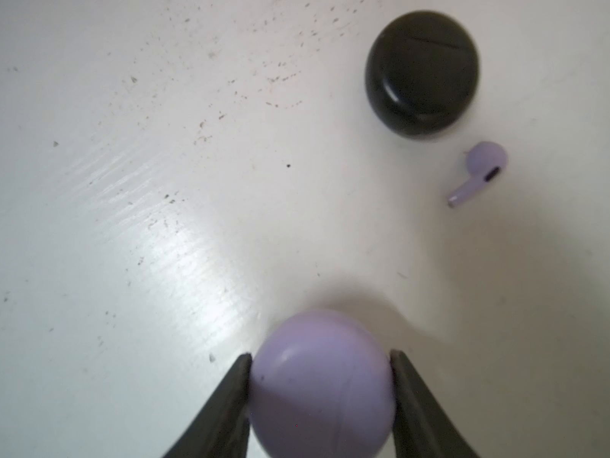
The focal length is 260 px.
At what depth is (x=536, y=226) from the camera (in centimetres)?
11.7

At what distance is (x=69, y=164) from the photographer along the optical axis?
12.1 centimetres

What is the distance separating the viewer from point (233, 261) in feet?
0.39

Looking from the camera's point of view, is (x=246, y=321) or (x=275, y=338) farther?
(x=246, y=321)

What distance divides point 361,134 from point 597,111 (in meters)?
0.12

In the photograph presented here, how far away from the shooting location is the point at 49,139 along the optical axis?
0.401 feet

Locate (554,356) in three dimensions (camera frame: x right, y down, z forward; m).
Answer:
(0.117, 0.056, 0.114)

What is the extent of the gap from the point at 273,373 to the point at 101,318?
0.09 m

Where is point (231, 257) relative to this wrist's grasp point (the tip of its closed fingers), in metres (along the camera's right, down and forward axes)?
(-0.037, -0.036, 0.022)

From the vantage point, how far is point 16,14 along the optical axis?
125 millimetres

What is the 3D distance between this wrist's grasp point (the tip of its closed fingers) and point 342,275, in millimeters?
38

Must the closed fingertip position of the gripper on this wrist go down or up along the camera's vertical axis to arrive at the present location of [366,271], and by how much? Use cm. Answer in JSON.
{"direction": "up", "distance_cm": 3.0}

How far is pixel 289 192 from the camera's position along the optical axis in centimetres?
11.9

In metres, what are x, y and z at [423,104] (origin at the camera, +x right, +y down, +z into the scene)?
(0.050, -0.049, 0.103)

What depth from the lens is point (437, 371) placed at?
0.12m

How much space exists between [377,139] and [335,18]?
60mm

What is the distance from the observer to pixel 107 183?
121 mm

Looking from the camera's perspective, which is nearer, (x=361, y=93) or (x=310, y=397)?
(x=310, y=397)

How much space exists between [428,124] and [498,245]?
64 mm

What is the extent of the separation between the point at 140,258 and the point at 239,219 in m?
0.05

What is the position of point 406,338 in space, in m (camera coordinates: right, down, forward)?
(0.047, 0.047, 0.116)

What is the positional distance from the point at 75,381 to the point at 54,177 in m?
0.08

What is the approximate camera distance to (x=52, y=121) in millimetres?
123

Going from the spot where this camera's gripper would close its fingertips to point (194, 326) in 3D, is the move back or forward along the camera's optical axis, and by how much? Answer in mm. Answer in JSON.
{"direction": "forward", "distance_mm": 21}
